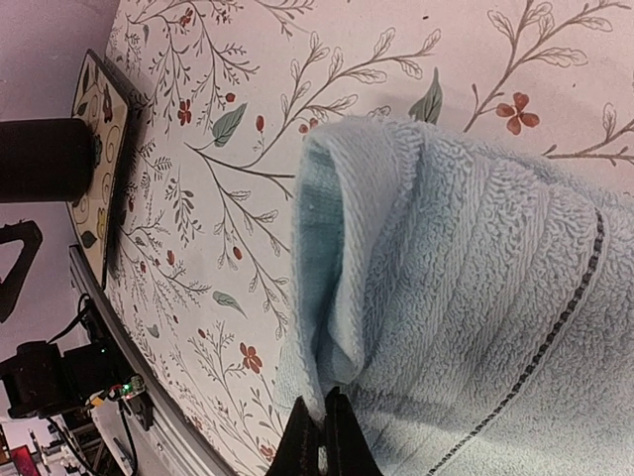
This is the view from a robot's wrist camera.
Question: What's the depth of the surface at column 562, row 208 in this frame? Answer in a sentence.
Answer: I'd say 8.0 cm.

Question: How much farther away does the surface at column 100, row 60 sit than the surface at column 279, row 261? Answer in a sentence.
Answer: Depth difference is 10.5 cm.

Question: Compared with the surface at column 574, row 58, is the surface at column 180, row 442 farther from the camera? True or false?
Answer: True

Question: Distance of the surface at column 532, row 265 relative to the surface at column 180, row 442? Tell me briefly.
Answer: approx 35.7 cm

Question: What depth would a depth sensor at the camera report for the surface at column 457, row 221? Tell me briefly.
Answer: 9.5 cm from the camera.

